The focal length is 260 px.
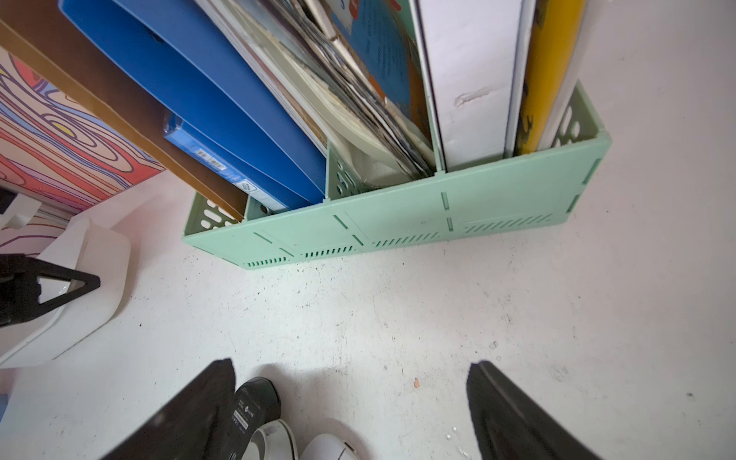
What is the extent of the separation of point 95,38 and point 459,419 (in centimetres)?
29.2

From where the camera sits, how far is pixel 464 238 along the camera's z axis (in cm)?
22.9

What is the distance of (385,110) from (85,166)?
0.732 meters

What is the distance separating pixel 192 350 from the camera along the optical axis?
0.309 m

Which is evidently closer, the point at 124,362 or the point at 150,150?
the point at 150,150

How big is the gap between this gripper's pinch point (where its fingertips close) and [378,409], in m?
0.140

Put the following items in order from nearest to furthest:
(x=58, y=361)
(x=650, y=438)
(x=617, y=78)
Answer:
(x=650, y=438), (x=617, y=78), (x=58, y=361)

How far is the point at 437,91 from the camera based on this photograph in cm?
14.0

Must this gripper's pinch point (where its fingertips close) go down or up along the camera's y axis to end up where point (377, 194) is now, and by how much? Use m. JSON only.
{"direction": "up", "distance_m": 0.073}

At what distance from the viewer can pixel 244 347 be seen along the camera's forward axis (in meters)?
0.281

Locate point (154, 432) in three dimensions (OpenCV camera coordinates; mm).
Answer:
(-50, 47, 63)

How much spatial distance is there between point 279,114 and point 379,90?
74 mm

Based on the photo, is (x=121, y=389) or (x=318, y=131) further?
(x=121, y=389)

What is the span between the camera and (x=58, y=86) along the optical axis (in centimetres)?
12.9

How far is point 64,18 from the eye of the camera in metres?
0.125

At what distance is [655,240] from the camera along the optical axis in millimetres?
177

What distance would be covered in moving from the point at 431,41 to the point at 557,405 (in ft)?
0.704

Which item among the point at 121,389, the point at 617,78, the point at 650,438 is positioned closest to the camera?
the point at 650,438

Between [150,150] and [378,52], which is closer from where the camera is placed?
[150,150]

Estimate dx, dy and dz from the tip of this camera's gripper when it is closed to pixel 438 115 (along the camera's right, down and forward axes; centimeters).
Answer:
(4.9, -11.4, 5.8)

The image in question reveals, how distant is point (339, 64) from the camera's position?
0.140 metres

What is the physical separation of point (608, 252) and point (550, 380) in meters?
0.095

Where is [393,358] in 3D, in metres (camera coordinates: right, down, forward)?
(0.032, 0.101, 0.215)

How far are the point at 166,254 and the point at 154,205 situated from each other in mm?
144

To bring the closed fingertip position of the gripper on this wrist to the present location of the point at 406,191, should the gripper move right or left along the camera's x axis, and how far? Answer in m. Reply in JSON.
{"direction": "right", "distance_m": 0.033}

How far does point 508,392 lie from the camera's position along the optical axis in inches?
3.06

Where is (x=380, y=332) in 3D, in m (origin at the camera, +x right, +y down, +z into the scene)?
(0.022, 0.085, 0.228)
